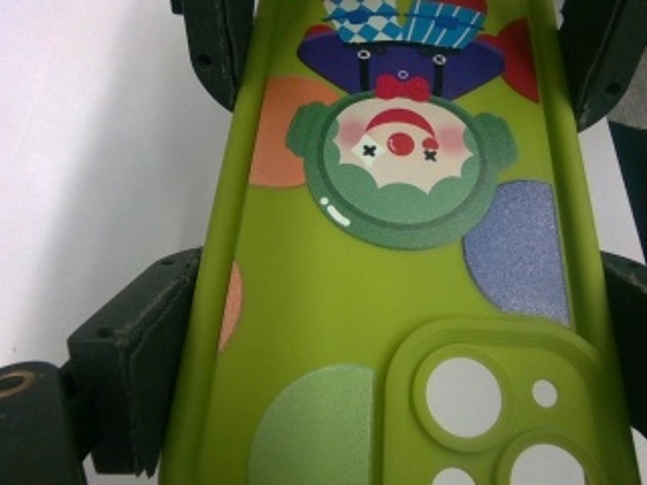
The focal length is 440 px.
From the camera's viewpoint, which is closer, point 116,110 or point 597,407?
point 597,407

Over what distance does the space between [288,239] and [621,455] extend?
6.1cm

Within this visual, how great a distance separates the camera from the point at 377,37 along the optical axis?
0.10m

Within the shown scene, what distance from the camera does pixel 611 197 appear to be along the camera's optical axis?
20.0 cm

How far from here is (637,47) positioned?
0.270 feet

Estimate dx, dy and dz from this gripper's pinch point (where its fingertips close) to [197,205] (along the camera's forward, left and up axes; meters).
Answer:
(0.081, 0.071, 0.024)

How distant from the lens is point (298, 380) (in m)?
0.07

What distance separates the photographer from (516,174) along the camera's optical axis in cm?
8.1

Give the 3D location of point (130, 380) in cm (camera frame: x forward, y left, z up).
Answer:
(5.9, 2.5, -1.8)

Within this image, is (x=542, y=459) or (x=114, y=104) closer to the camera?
(x=542, y=459)

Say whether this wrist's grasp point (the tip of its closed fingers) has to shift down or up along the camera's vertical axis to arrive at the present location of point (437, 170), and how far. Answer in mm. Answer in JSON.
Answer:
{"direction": "up", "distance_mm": 21}

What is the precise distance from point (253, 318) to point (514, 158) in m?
0.06

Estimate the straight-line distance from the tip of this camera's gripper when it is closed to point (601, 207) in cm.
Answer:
14.4

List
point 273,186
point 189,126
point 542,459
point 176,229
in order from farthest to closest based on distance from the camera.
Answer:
point 189,126
point 176,229
point 273,186
point 542,459

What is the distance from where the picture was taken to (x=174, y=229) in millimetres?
189

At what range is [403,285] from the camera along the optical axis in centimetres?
7.3

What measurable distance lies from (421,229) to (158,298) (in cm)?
4.4

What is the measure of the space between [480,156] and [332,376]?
0.05 metres

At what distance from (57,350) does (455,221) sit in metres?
0.16

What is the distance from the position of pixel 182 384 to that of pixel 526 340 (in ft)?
0.18

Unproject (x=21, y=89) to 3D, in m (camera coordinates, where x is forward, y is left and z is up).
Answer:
(0.216, 0.142, 0.072)

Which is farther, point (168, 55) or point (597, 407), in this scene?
point (168, 55)

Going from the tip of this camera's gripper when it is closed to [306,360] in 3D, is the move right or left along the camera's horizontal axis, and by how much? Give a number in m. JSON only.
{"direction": "left", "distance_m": 0.020}

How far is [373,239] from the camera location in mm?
76

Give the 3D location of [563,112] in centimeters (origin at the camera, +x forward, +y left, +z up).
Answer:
(8.4, -4.8, 2.6)

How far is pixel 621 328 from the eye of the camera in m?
0.07

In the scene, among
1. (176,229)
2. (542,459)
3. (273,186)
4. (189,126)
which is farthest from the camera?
(189,126)
